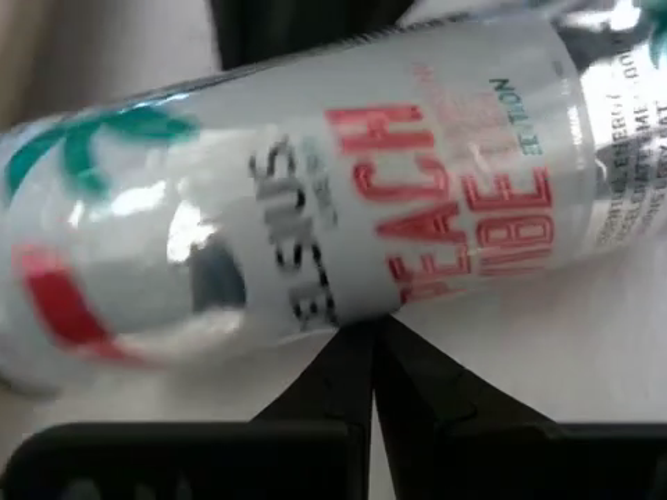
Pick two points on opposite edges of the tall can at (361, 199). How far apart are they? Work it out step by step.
Actual span: about 5.3 cm
Opposite edges: (324, 50), (390, 311)
Span in pixels = sqrt((390 - 324)^2 + (311 - 50)^2) = 269 px
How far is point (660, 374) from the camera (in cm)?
11.8
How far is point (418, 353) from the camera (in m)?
0.081
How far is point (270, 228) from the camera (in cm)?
7.9
